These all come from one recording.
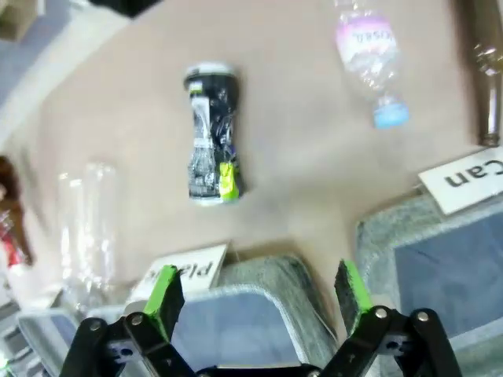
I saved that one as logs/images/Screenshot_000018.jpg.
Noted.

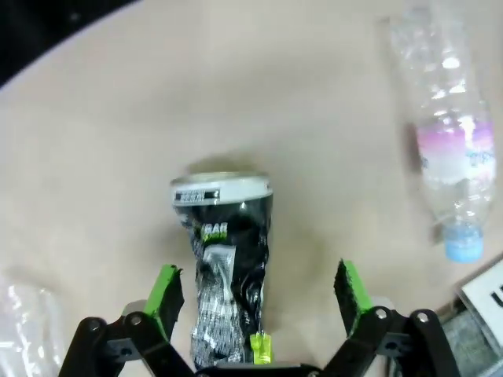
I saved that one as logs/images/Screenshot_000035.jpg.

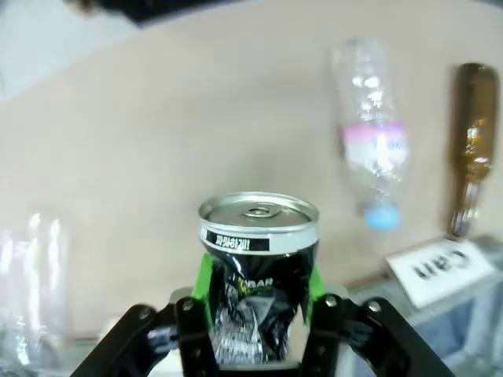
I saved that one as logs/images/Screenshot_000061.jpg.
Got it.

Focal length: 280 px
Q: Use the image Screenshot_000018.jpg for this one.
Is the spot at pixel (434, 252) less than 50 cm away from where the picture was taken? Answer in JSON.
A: {"result": true}
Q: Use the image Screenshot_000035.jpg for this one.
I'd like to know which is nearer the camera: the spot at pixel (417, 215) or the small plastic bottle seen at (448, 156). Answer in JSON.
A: {"result": "small plastic bottle seen at (448, 156)"}
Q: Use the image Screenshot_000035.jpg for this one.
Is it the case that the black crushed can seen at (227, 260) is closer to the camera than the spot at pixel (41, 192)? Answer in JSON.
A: {"result": true}
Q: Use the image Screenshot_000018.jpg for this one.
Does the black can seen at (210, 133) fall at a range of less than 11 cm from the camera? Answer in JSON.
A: {"result": false}
